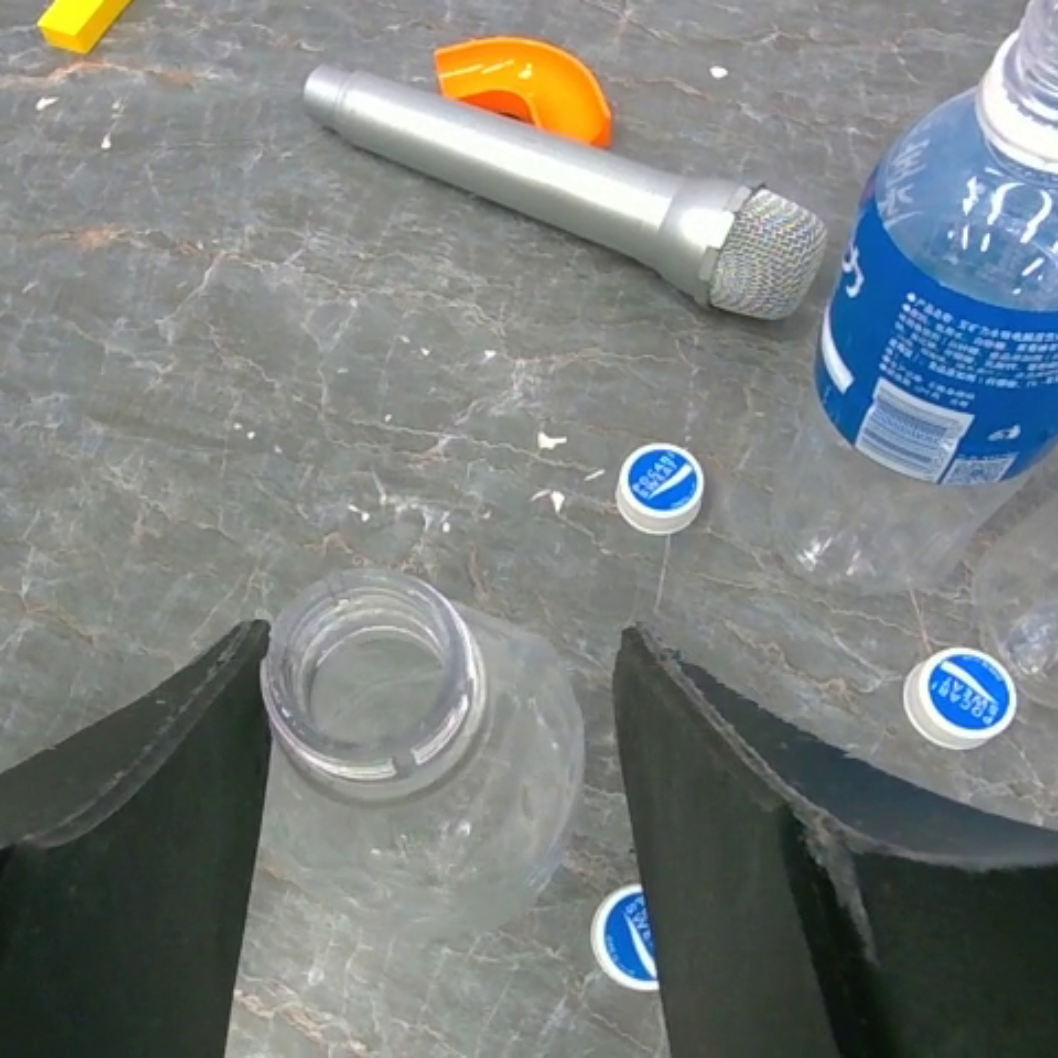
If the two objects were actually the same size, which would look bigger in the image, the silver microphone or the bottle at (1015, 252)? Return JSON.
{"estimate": "the bottle"}
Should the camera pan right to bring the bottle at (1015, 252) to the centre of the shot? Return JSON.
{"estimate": "yes"}
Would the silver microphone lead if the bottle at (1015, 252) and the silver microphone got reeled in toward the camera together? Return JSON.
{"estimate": "no"}
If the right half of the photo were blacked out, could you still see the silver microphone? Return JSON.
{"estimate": "no"}
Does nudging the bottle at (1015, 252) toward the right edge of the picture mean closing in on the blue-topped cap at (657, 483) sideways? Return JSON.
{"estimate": "no"}
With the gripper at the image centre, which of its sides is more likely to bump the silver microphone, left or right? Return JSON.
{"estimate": "right"}
